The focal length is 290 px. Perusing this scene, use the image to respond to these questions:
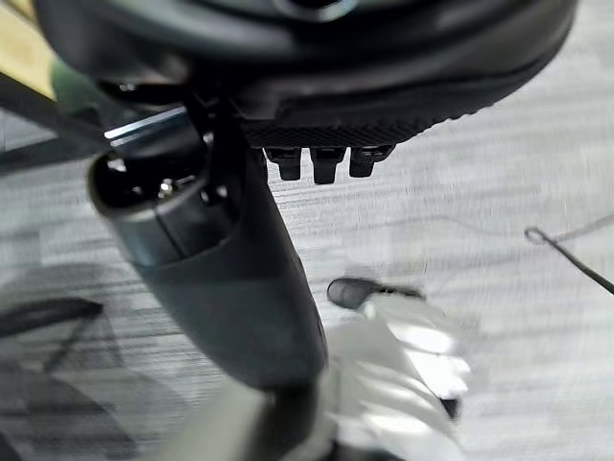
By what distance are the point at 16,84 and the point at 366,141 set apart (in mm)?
549

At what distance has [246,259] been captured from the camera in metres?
0.063

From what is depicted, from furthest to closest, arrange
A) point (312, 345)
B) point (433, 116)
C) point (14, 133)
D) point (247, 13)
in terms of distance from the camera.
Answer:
point (14, 133), point (312, 345), point (433, 116), point (247, 13)

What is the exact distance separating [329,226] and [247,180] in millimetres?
556

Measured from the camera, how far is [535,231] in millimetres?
560

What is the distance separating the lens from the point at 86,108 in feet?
0.173

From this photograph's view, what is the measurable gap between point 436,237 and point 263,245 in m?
0.585

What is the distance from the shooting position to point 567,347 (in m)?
0.547

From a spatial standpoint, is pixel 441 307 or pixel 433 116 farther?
pixel 441 307

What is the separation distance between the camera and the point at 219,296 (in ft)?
0.207

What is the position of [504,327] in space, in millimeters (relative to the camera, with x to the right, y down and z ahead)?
(385, 173, 562)

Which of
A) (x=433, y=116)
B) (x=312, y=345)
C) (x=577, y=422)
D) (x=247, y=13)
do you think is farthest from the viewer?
(x=577, y=422)

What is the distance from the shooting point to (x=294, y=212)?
62.3 cm

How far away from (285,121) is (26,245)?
93.5cm

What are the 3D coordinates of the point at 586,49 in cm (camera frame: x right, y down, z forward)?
(55.9, -37.8, 56.2)

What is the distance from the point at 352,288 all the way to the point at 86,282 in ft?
2.017

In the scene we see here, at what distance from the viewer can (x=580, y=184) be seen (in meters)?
0.551

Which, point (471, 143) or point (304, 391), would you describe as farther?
point (471, 143)

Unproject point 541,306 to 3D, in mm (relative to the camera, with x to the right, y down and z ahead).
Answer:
(452, 130, 554)

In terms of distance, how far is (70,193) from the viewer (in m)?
0.689

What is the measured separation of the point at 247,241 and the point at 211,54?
3.4 cm

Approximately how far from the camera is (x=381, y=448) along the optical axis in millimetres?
147
